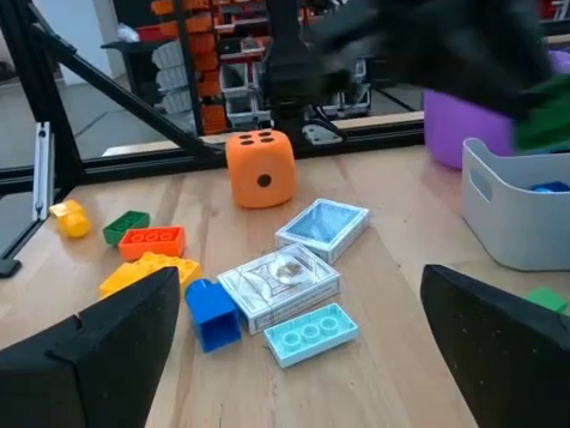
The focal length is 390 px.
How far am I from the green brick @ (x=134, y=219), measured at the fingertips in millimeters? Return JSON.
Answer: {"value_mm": 381}
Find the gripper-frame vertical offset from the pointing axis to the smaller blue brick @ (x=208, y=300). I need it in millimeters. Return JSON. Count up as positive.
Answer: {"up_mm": -115}
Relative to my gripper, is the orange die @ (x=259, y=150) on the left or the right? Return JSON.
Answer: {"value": "left"}
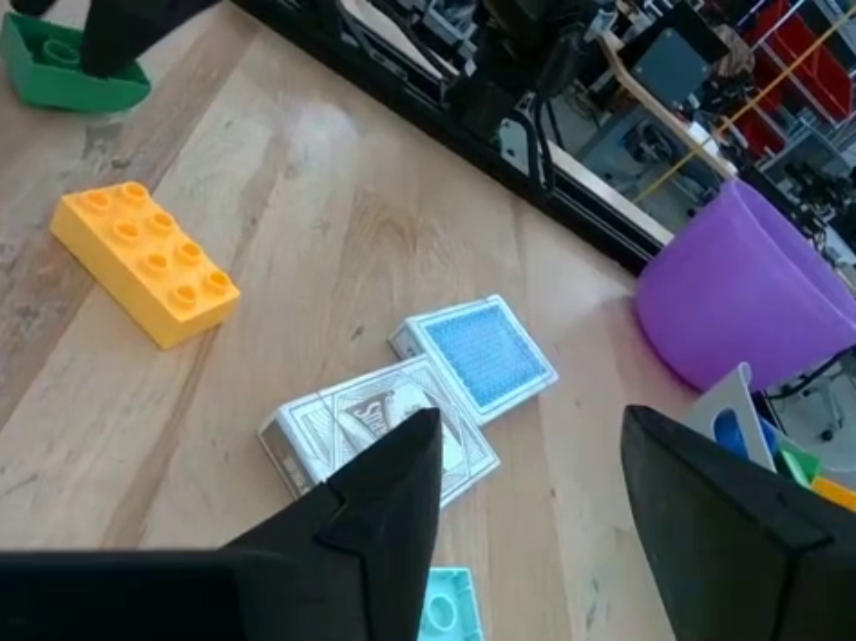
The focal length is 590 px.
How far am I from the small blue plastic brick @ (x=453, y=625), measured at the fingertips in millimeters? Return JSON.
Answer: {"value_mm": 142}
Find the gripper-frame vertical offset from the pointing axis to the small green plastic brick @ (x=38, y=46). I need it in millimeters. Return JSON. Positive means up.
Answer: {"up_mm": 80}
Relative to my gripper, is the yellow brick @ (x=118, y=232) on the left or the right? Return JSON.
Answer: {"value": "left"}
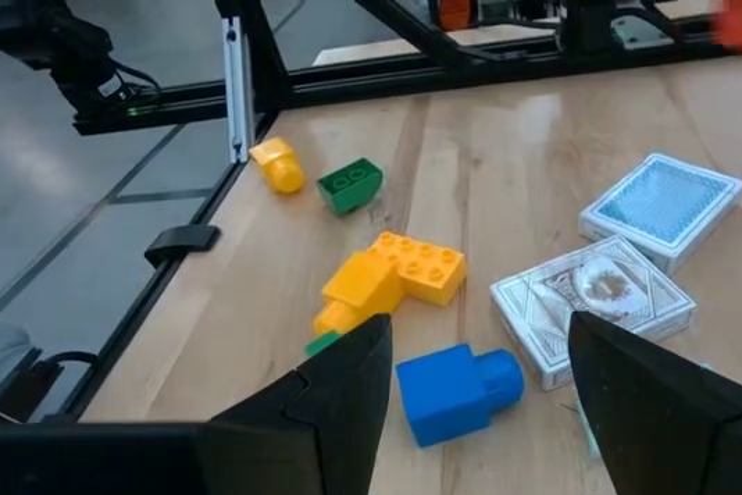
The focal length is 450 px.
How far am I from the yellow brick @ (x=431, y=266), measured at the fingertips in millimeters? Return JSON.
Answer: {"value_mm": 175}
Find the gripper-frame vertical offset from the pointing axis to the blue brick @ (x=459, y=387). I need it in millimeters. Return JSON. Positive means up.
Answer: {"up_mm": -77}
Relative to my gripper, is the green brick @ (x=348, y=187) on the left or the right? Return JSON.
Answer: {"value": "left"}
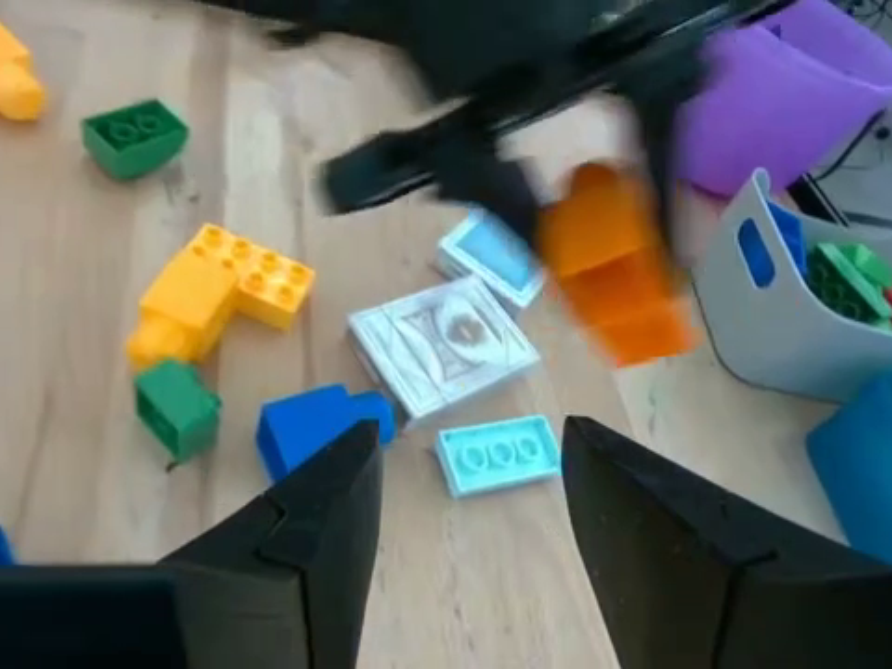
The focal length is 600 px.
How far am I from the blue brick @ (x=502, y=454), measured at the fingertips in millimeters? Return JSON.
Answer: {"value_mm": 204}
